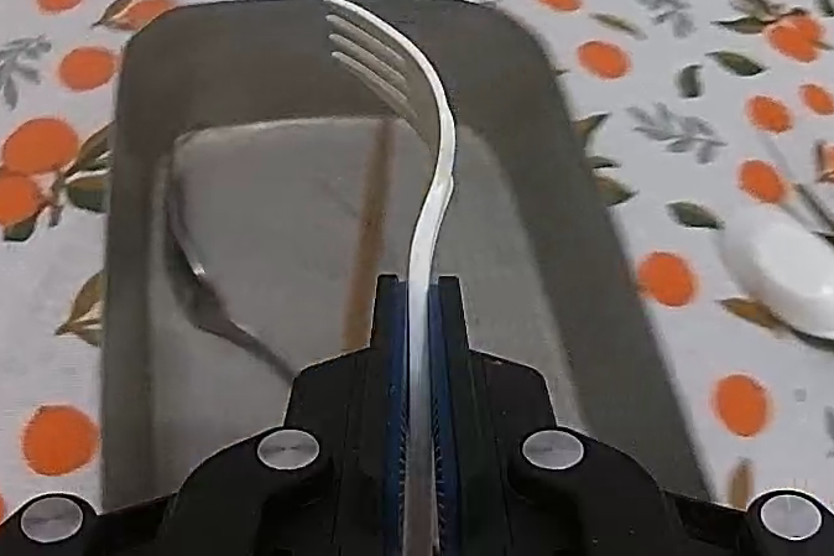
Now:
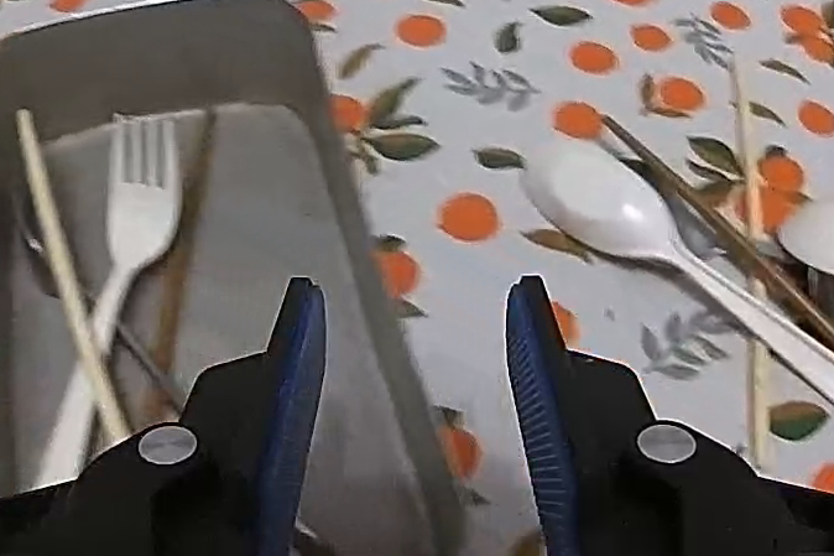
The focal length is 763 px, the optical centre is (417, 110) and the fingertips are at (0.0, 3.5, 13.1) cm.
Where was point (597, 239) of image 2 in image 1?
[798, 317]
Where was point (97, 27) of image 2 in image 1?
[286, 12]
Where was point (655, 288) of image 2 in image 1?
out of view
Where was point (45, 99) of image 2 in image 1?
[208, 87]
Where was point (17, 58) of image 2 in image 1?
[188, 34]
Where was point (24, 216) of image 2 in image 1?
[170, 225]
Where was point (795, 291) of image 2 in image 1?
out of view
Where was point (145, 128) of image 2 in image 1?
[312, 133]
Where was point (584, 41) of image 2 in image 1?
[759, 95]
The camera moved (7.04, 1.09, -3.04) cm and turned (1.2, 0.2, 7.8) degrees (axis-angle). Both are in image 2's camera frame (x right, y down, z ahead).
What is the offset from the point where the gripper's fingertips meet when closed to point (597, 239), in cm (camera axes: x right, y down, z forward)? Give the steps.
Match in image 1: (798, 317)
Lens distortion: too large to triangulate
Depth ≈ 24.9 cm
Right of the camera ≈ 6.0 cm
Down from the camera ≈ 4.3 cm
From the fingertips = (right, down, depth) - fingertips = (6.0, 4.3, 24.9) - (0.0, 3.5, 13.1) = (6.0, 0.8, 11.8) cm
If I closed now, would that point be between the fingertips? no
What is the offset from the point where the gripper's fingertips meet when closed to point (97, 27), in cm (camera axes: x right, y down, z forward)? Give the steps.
Match in image 1: (286, 12)
Lens distortion: too large to triangulate
Depth ≈ 25.5 cm
Right of the camera ≈ -11.5 cm
Down from the camera ≈ -3.0 cm
From the fingertips = (right, down, depth) - fingertips = (-11.5, -3.0, 25.5) - (0.0, 3.5, 13.1) = (-11.5, -6.5, 12.4) cm
If I closed now, would that point be between the fingertips? no
